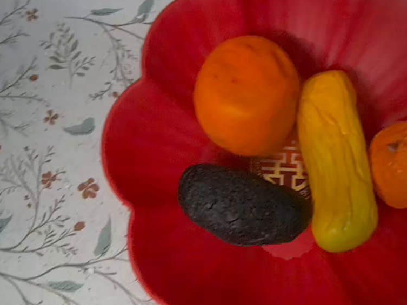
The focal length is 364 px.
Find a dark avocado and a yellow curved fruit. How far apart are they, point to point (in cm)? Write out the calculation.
Dark avocado: at (241, 212), depth ≈ 23.6 cm
Yellow curved fruit: at (335, 159), depth ≈ 23.9 cm
Offset in the image plane ≈ 7.0 cm
Depth offset = 23.9 - 23.6 = 0.3 cm
Distance = sqrt(offset in the image plane^2 + depth offset^2) = sqrt(7.0^2 + 0.3^2) = 7.0 cm
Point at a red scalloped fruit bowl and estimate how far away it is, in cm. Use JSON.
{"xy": [298, 2], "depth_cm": 26.3}
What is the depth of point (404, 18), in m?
0.246
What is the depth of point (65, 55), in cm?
31.4
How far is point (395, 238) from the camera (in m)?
0.253
